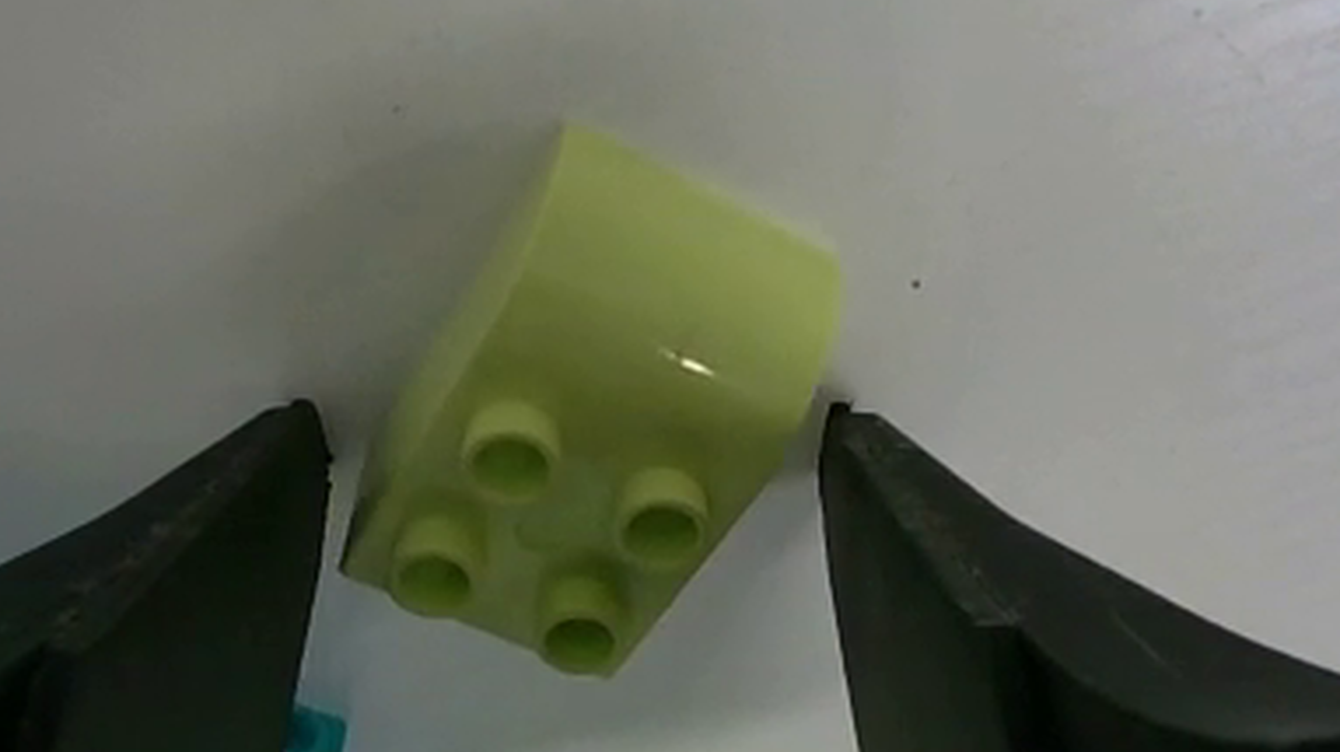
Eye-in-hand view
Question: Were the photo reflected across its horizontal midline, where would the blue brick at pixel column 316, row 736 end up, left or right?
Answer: left

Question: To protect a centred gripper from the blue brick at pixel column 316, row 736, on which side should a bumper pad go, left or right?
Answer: left

